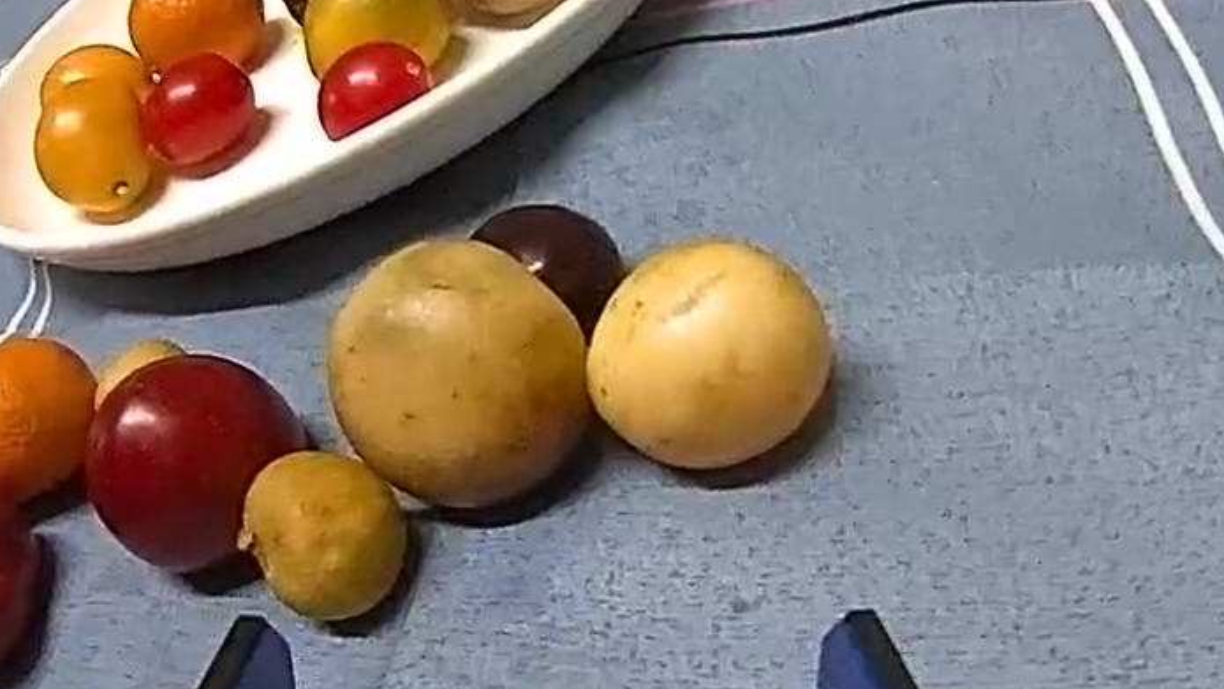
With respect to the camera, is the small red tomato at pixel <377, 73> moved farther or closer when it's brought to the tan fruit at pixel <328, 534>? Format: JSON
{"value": "closer"}
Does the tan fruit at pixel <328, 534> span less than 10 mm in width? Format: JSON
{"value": false}
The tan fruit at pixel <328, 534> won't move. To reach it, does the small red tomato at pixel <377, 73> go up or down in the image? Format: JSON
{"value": "down"}
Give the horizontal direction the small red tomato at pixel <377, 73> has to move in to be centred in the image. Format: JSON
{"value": "right"}
